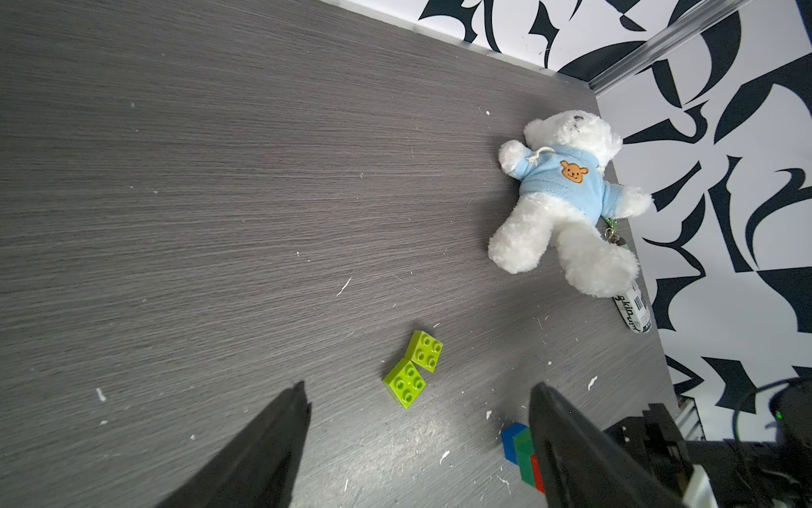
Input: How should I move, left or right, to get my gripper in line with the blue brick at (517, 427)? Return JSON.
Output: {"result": "right"}
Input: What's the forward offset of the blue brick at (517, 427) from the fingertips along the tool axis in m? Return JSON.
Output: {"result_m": 0.16}
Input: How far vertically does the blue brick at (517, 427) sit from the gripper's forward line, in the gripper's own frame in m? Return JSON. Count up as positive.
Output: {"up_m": -0.27}
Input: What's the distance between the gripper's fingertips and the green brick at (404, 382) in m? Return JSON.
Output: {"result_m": 0.21}
